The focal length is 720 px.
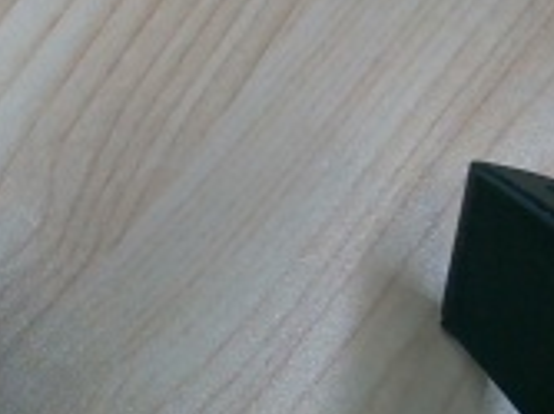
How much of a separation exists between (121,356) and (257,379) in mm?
19

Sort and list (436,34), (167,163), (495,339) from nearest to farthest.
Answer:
(495,339) < (167,163) < (436,34)

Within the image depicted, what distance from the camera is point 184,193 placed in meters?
0.11

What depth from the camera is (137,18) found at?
12.2cm

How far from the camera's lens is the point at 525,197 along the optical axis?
0.09 m

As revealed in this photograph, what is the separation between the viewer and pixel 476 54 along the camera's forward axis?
0.13 metres

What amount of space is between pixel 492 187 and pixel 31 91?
0.228 feet

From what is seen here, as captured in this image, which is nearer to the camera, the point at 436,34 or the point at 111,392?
the point at 111,392

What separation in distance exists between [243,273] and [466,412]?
3.4 centimetres

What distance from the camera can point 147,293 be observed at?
0.10 m

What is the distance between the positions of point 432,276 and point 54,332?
0.06 metres

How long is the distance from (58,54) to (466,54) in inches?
2.72

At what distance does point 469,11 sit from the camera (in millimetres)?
136

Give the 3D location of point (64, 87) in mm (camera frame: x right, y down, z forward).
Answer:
(-35, -20, 113)

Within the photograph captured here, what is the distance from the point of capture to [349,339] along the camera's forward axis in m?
0.10

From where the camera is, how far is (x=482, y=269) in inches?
3.57

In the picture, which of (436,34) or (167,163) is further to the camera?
(436,34)

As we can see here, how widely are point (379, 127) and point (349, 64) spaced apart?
13 mm

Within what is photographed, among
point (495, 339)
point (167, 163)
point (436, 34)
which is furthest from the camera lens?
point (436, 34)

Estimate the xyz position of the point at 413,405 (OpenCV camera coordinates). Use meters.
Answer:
(0.017, 0.027, 0.103)

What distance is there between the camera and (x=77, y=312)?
0.10 meters

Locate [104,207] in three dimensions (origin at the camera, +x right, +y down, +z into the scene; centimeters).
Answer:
(-2.6, 0.0, 10.6)

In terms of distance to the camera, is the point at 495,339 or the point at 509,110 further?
the point at 509,110
